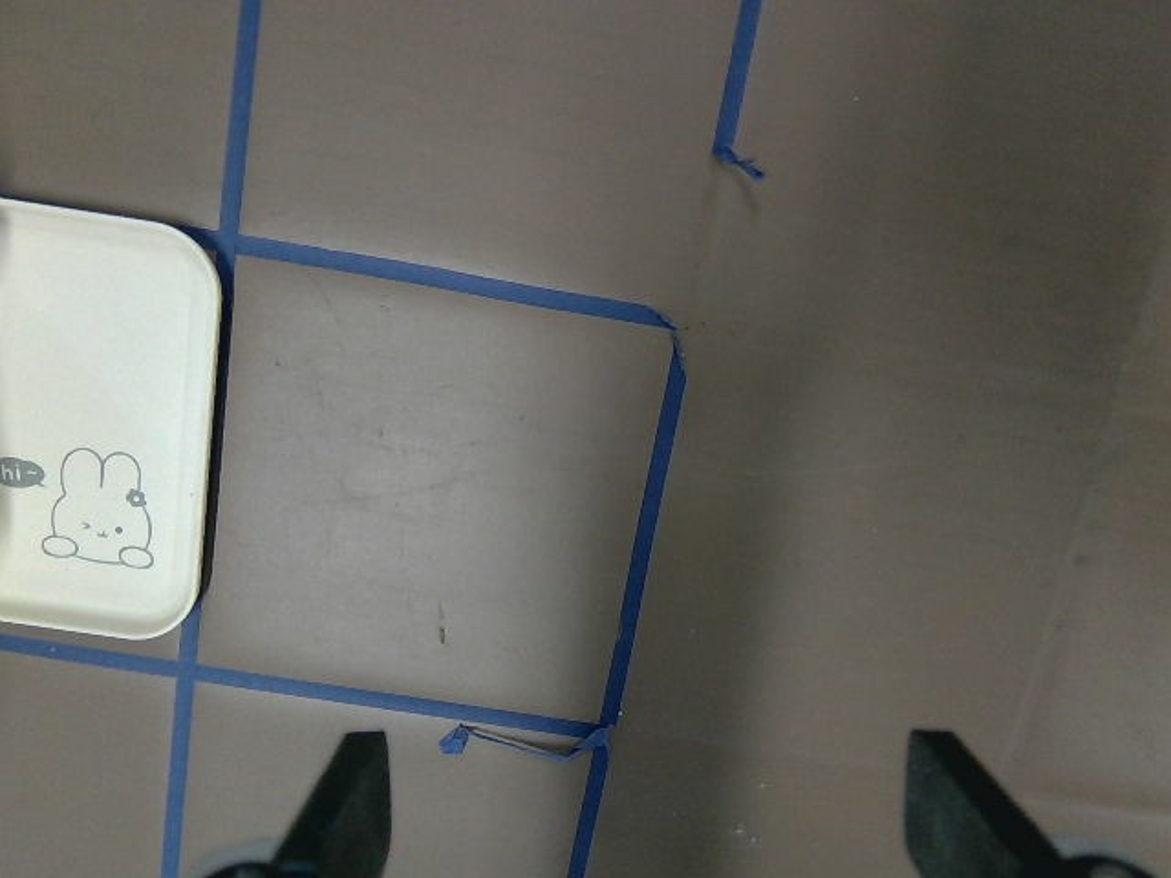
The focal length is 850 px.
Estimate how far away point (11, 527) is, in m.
0.46
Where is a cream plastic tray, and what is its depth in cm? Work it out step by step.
Pixel: (107, 297)
Endpoints: (110, 216), (110, 635)
Size in pixels = 635 - 216 = 419 px
Actual size ~ 22.7 cm
Depth = focal length * actual size / size in pixels = 850 * 22.7 / 419 = 46.1 cm
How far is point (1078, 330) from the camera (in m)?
0.45
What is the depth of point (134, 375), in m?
0.45
